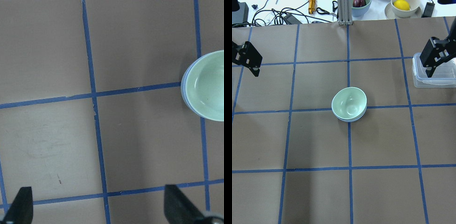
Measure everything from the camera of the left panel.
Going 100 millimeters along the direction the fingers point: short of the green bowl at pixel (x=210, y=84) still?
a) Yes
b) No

a)

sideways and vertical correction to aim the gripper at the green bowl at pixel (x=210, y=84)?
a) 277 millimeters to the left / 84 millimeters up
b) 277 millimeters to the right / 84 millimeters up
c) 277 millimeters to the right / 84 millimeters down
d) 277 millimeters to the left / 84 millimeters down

b)

